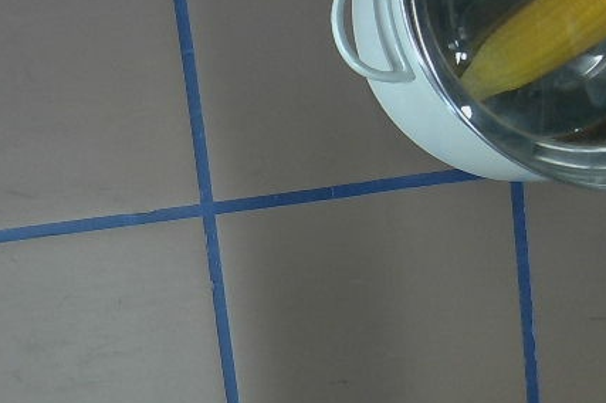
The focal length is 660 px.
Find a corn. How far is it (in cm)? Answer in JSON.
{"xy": [571, 16], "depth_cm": 40.8}
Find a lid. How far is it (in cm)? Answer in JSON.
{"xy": [548, 63], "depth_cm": 41.9}
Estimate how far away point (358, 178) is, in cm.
51.0
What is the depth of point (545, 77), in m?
0.455
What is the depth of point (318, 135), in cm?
50.7
